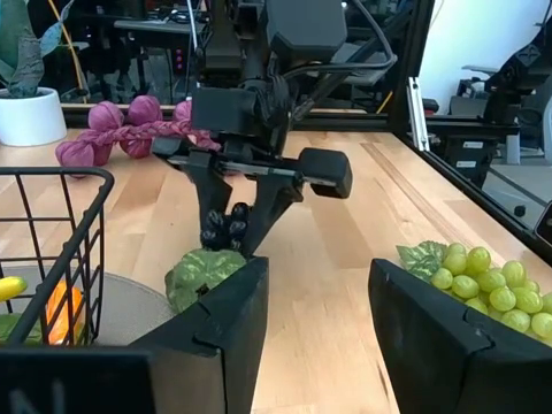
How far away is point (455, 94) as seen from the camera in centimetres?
348.2

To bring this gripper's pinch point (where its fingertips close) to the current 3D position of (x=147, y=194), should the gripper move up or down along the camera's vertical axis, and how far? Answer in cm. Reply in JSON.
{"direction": "up", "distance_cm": 3.7}

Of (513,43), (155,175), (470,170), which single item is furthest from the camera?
(513,43)

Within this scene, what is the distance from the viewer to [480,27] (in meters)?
3.184

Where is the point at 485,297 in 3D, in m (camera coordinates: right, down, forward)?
(0.172, 0.074, 0.296)

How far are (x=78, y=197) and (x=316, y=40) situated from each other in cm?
38.7

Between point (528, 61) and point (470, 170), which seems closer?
point (528, 61)

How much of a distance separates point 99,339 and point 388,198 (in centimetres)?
41.2

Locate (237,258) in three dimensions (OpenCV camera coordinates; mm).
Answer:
(-31, 41, 299)

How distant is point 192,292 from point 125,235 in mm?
188

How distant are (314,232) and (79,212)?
0.958ft

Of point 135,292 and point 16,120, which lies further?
point 16,120

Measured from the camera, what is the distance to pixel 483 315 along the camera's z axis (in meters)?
0.068

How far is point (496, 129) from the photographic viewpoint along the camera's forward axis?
0.899 m

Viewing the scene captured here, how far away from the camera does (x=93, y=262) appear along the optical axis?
14.71 inches

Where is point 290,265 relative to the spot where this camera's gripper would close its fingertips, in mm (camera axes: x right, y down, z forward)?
(2, 41, 279)

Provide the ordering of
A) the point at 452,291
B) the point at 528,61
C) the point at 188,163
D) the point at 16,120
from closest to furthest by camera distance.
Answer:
the point at 452,291 < the point at 188,163 < the point at 16,120 < the point at 528,61

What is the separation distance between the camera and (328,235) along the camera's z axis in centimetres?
44.6

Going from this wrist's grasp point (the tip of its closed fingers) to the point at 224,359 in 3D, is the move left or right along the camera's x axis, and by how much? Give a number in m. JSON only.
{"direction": "left", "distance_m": 0.022}

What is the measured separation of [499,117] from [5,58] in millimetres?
1027

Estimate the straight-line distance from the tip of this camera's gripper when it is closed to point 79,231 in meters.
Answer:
0.130

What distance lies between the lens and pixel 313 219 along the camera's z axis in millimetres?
479

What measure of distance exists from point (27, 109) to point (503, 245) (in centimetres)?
76.5

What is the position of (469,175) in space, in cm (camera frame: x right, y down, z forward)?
(50.5, -8.2, 94.8)

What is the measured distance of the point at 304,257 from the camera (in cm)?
40.2

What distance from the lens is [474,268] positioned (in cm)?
30.8
